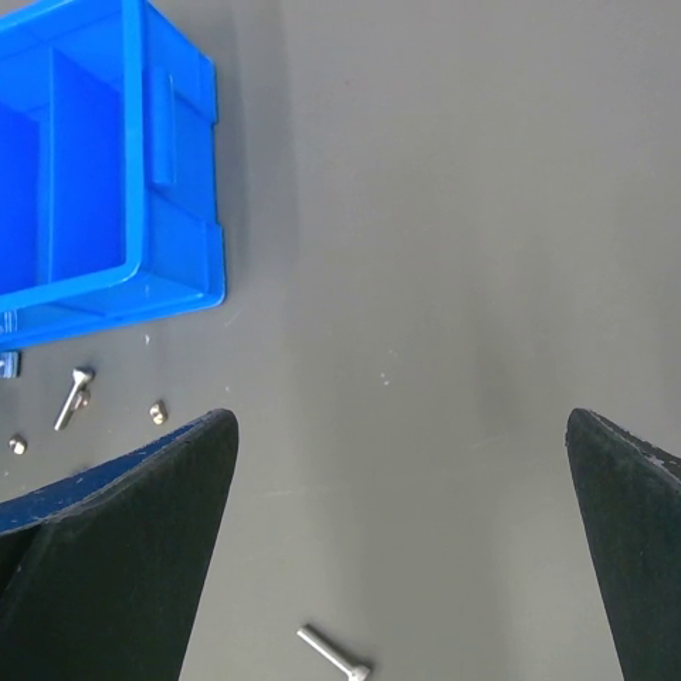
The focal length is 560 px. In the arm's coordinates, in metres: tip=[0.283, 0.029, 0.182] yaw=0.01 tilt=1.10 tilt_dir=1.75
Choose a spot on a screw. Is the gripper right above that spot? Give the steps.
Screw: pixel (311, 637)
Going straight down, the gripper lands at: (499, 440)
Offset right in the image ≈ -0.113 m
Offset up in the image ≈ -0.112 m
Image right, in the arm's axes = (cos(yaw), sin(yaw)) = (cos(0.01), sin(0.01)) = (1.000, 0.010)
Image up, in the arm's axes = (-sin(yaw), cos(yaw)) = (-0.010, 1.000)
Move = offset right * image right + offset up * image up = -0.113 * (1.000, 0.010) + (-0.112) * (-0.010, 1.000) = (-0.112, -0.113) m
Target = tip + move = (0.283, 0.029) + (-0.112, -0.113) = (0.171, -0.084) m
Length of the move = sqrt((-0.112)^2 + (-0.113)^2) = 0.159 m
Lined up (within 0.02 m)? 0.159 >= 0.02, so no
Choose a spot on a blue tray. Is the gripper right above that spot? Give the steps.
Blue tray: pixel (91, 233)
Going straight down, the gripper lands at: (499, 440)
Offset right in the image ≈ -0.271 m
Offset up in the image ≈ 0.142 m
Image right, in the arm's axes = (cos(yaw), sin(yaw)) = (cos(0.01), sin(0.01)) = (1.000, 0.010)
Image up, in the arm's axes = (-sin(yaw), cos(yaw)) = (-0.010, 1.000)
Move = offset right * image right + offset up * image up = -0.271 * (1.000, 0.010) + 0.142 * (-0.010, 1.000) = (-0.272, 0.139) m
Target = tip + move = (0.283, 0.029) + (-0.272, 0.139) = (0.011, 0.168) m
Length of the move = sqrt((-0.272)^2 + 0.139^2) = 0.305 m
Lined up (within 0.02 m)? 0.305 >= 0.02, so no
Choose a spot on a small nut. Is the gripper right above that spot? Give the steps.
Small nut: pixel (19, 446)
Going straight down, the gripper lands at: (499, 440)
Offset right in the image ≈ -0.356 m
Offset up in the image ≈ -0.001 m
Image right, in the arm's axes = (cos(yaw), sin(yaw)) = (cos(0.01), sin(0.01)) = (1.000, 0.010)
Image up, in the arm's axes = (-sin(yaw), cos(yaw)) = (-0.010, 1.000)
Move = offset right * image right + offset up * image up = -0.356 * (1.000, 0.010) + (-0.001) * (-0.010, 1.000) = (-0.356, -0.005) m
Target = tip + move = (0.283, 0.029) + (-0.356, -0.005) = (-0.073, 0.024) m
Length of the move = sqrt((-0.356)^2 + (-0.005)^2) = 0.356 m
Lined up (within 0.02 m)? 0.356 >= 0.02, so no
